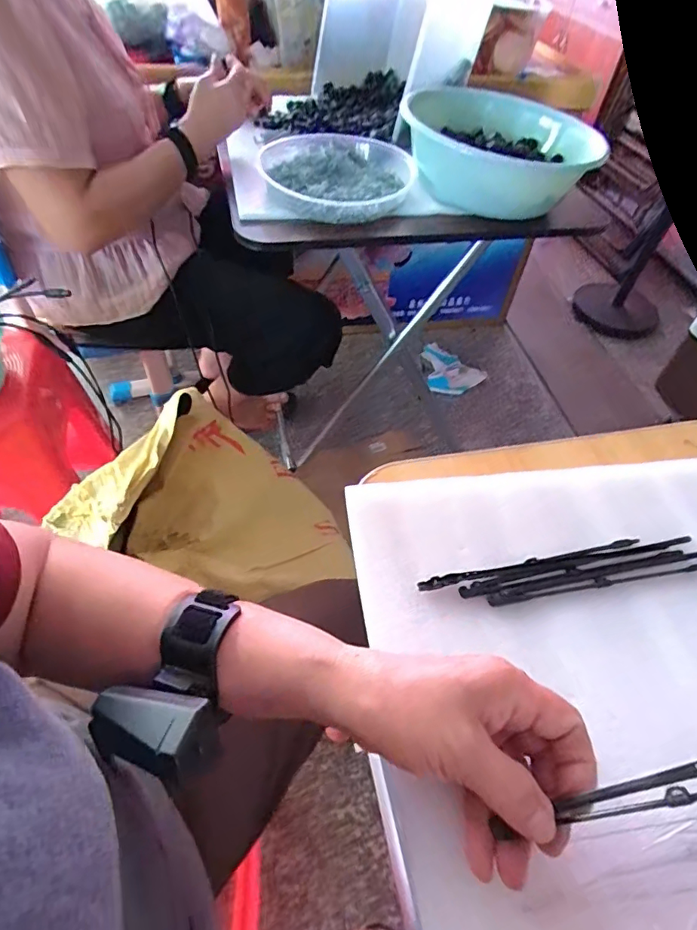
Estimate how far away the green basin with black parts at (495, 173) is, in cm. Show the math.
Endpoints: (399, 111), (610, 152)
Real size: about 33.0 cm
Size in the image = sqrt((610 - 399)^2 + (152 - 111)^2) = 215 px
Focal length: about 500 px
Distance from the camera = focal length * real size / size in the image = 500 * 33.0 / 215 = 76.7 cm
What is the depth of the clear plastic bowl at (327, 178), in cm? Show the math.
Endpoints: (258, 172), (416, 172)
Real size: about 23.4 cm
Size in the image = 416 - 258 = 158 px
Distance from the camera = focal length * real size / size in the image = 500 * 23.4 / 158 = 74.1 cm
